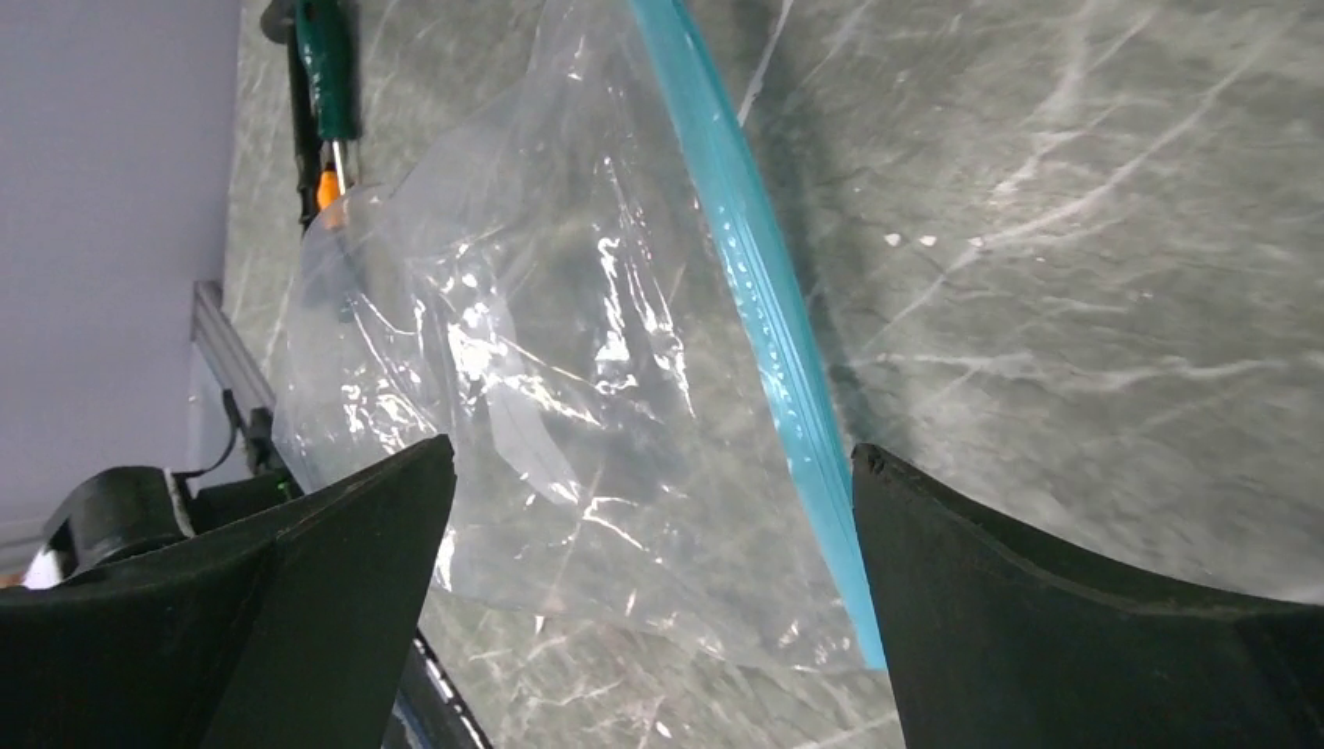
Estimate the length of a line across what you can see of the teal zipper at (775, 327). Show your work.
Real span ≈ 1.8 cm
Edge pixels: (748, 337), (808, 316)
Apparent span = √((808 - 748)² + (337 - 316)²) = 64 px
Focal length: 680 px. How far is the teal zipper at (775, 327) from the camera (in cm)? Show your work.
Distance from the camera = focal length × real span / apparent span = 680 × 1.8 / 64 = 19.1 cm
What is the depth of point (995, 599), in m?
0.08
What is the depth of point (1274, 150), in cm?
14.3
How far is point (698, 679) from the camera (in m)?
0.28
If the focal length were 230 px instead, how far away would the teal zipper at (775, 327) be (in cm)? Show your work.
Distance from the camera = focal length × real span / apparent span = 230 × 1.8 / 64 = 6.5 cm
